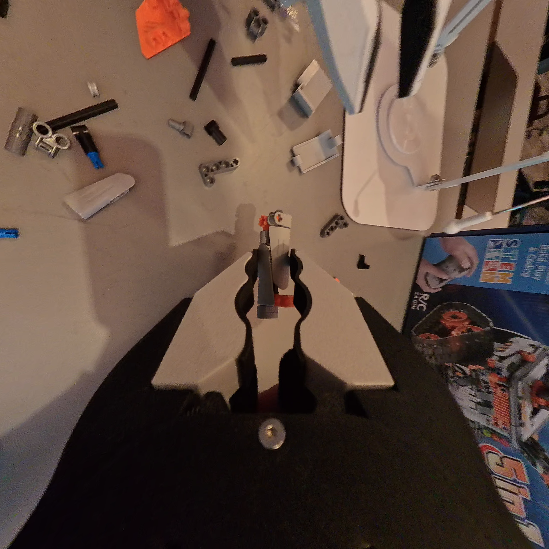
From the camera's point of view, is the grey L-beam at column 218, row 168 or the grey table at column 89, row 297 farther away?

the grey L-beam

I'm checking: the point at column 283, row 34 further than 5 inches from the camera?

yes

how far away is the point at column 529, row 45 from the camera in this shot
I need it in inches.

16 inches

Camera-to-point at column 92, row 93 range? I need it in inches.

5 inches

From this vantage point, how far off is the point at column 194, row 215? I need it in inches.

7 inches

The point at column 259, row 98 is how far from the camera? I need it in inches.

8 inches

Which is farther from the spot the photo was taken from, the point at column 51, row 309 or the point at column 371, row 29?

the point at column 51, row 309

